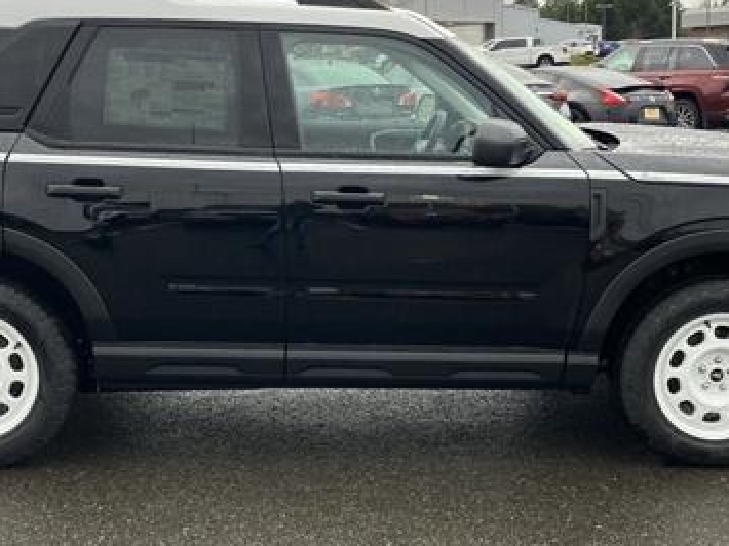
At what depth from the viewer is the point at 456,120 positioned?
4.40 metres

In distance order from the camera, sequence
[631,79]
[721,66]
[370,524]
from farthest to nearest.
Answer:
1. [721,66]
2. [631,79]
3. [370,524]

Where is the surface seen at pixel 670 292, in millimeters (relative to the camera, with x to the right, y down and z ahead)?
(1237, 79, 4533)

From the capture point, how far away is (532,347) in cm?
446

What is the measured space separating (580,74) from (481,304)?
40.1 feet

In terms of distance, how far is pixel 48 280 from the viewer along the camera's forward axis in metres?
4.45

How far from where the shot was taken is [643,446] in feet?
15.9

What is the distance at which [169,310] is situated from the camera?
4357mm

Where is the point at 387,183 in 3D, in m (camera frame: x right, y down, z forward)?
(0.09, -0.34, 4.27)

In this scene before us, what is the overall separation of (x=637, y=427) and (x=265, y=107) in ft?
6.51

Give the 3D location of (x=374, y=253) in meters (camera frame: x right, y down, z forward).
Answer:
(0.04, -0.08, 4.31)

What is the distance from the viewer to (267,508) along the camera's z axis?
4.15 metres

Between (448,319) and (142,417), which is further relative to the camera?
(142,417)

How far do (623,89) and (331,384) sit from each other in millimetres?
11980

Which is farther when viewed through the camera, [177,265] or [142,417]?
[142,417]

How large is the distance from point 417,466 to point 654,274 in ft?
4.06

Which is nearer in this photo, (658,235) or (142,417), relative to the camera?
(658,235)

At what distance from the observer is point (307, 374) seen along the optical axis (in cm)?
444

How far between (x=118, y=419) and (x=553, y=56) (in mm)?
47379

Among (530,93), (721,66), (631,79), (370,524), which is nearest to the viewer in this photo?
(370,524)

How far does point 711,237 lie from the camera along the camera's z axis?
4.38m

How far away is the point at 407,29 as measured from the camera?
14.5 ft

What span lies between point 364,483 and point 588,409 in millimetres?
1513
